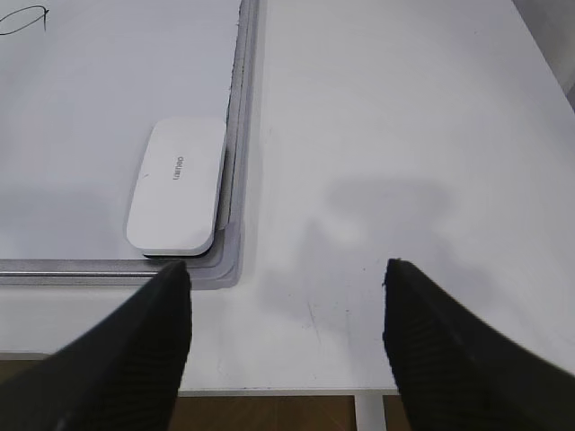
deeper of the white table at 404,136 and the spot at 95,20	the spot at 95,20
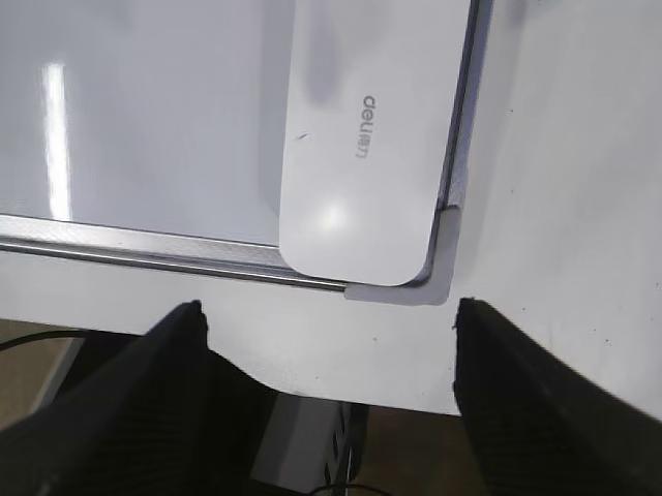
deeper of the spot at 101,157 and the eraser at 367,135	the spot at 101,157
